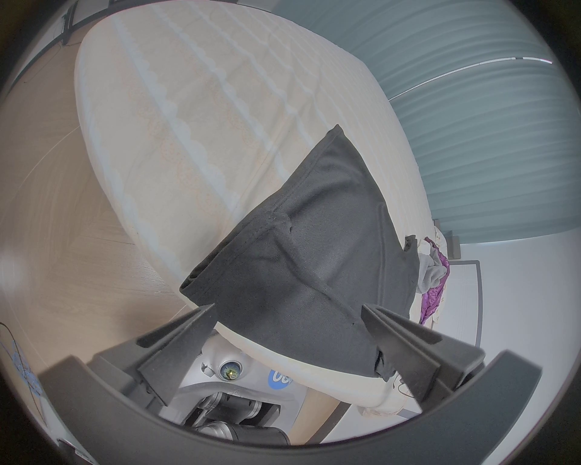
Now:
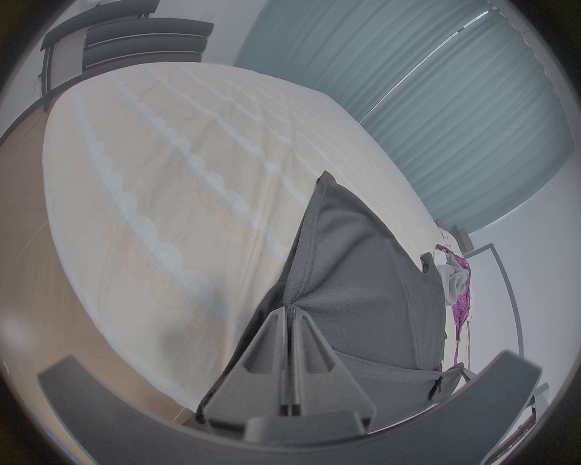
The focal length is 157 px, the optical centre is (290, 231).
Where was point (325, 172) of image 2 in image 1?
[337, 125]
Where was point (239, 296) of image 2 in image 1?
[244, 194]
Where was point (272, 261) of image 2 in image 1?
[275, 177]
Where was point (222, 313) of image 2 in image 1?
[228, 202]
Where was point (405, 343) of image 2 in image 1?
[369, 297]
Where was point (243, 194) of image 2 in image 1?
[263, 122]
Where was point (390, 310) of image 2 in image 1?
[363, 260]
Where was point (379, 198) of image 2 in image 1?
[382, 169]
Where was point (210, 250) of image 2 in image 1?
[229, 154]
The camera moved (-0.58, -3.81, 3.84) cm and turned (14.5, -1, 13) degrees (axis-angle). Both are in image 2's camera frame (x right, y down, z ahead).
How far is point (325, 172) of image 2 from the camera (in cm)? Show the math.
Match in image 1: (337, 125)
Lens distortion: too large to triangulate
Depth by eye ≈ 24.4 cm
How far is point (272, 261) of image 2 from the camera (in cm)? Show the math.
Match in image 1: (275, 177)
Lens distortion: small
Without the rotation = (275, 177) rotated by (-14.5, 1, -13) degrees = (272, 223)
Parallax in y = 223 − 261 = -38 px
Pixels from centre = 223 − 231 = -8 px
Depth = (focal length × move down − pixels from centre × move ahead) ÷ parallax = (157 × (-3.81) − (-8) × 3.84) ÷ (-38) = (-598.17 − (-30.72)) ÷ (-38) = -567.45 ÷ (-38) = 14.9 cm
